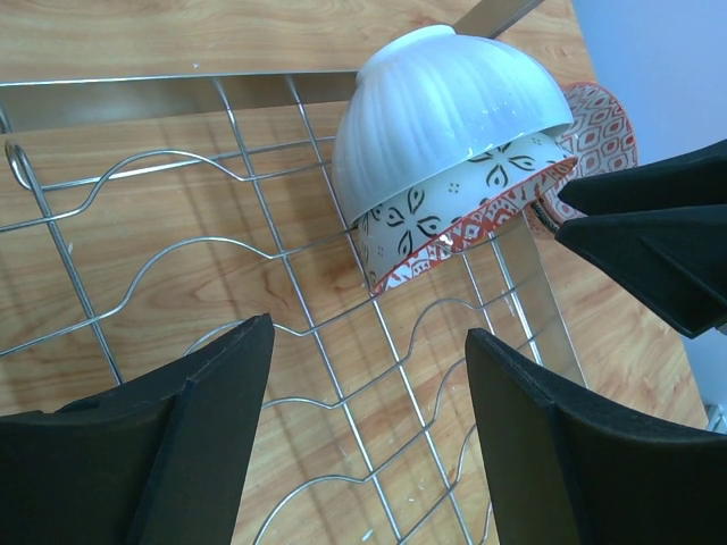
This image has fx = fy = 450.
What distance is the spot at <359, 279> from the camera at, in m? 0.292 m.
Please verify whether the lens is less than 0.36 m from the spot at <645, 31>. No.
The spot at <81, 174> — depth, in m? 0.204 m.
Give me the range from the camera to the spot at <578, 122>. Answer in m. 0.377 m.
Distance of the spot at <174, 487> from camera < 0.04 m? No.
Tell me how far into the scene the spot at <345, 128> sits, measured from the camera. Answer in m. 0.195 m.
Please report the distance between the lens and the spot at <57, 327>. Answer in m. 0.187 m.
